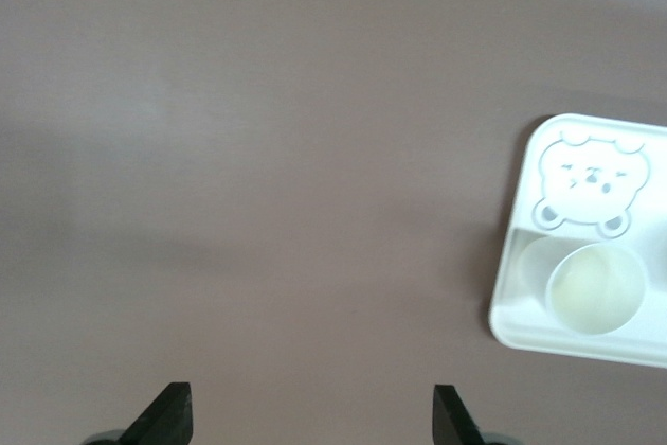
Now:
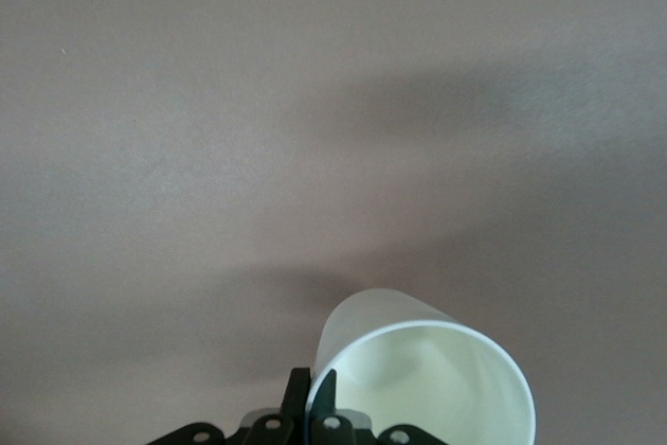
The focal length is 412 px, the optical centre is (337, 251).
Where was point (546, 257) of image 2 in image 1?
[258, 151]
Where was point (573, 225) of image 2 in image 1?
[278, 134]
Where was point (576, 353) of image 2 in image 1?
[267, 225]
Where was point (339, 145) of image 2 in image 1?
[144, 33]
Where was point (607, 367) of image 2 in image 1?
[285, 242]
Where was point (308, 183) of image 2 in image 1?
[120, 51]
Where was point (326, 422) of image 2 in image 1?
on the gripper
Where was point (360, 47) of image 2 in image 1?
out of view
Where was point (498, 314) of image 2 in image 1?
[220, 179]
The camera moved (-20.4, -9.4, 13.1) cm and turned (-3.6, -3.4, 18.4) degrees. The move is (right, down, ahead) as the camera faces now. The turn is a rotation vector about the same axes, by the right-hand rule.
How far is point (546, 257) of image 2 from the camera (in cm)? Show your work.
Same point in image 1: (258, 151)
Lens distortion: small
Without the rotation = (258, 151) rotated by (3.6, 3.4, -18.4) degrees = (250, 151)
Disparity in x = 250 - 546 = -296 px
Pixels from centre = 250 - 337 = -87 px
Depth = (focal length · move right - pixels from centre · move ahead) / disparity = (412 · (-20.4) - (-87) · 13.1) / (-296) = (-8404.8 - (-1139.7)) / (-296) = -7265.1 / (-296) = 24.5 cm
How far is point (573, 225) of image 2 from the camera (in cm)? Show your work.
Same point in image 1: (278, 134)
Lens distortion: small
Without the rotation = (278, 134) rotated by (3.6, 3.4, -18.4) degrees = (263, 128)
Disparity in x = 263 - 573 = -310 px
Pixels from centre = 263 - 337 = -74 px
Depth = (focal length · move right - pixels from centre · move ahead) / disparity = (412 · (-20.4) - (-74) · 13.1) / (-310) = (-8404.8 - (-969.4)) / (-310) = -7435.4 / (-310) = 24.0 cm
